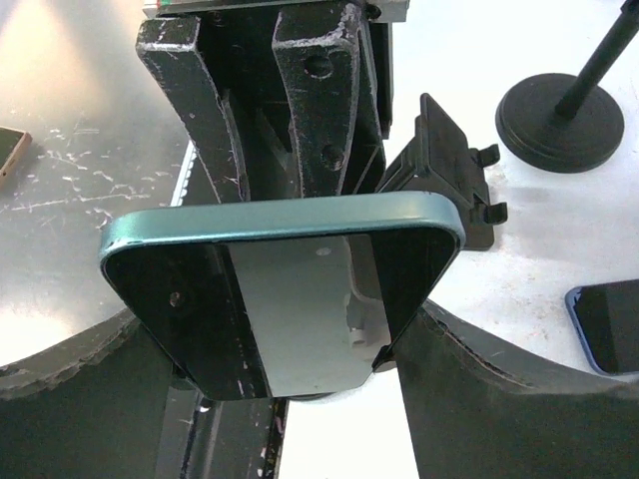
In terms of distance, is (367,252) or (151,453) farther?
(151,453)

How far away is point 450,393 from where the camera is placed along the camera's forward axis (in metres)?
0.094

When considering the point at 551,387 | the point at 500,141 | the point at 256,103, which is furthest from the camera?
the point at 500,141

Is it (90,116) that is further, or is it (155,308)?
(90,116)

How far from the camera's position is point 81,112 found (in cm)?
46.5

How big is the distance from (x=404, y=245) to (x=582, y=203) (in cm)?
38.8

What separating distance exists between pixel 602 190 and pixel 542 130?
0.076m

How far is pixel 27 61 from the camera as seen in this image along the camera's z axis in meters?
0.503

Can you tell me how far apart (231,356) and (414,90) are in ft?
1.351

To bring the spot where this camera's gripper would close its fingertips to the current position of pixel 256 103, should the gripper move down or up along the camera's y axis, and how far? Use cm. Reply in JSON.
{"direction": "up", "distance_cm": 6.5}

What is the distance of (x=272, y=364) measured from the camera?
13.4 centimetres

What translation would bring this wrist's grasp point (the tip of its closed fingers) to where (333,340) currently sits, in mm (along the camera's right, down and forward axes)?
(16, 11, -24)

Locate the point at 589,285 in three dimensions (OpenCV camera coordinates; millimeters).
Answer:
(219, 38, 365)

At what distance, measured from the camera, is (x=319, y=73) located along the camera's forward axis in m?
0.116

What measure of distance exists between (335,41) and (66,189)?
412mm

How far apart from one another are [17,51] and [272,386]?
591mm

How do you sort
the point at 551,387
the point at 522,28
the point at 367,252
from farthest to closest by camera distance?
the point at 522,28 > the point at 367,252 > the point at 551,387

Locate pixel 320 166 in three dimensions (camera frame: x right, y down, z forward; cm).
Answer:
(0.0, -2.4, 14.3)

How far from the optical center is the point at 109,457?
8.5cm

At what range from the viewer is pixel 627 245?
0.387m

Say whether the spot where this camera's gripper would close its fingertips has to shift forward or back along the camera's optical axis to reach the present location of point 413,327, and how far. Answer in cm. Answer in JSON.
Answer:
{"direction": "back", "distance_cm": 3.1}

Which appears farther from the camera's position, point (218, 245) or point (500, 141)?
point (500, 141)

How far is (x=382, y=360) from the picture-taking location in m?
0.142

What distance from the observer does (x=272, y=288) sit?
97 mm

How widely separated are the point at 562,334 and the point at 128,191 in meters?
0.410

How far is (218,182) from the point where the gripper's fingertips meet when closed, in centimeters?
4.7

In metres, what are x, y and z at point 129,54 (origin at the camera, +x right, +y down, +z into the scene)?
(-0.231, -0.224, 0.502)
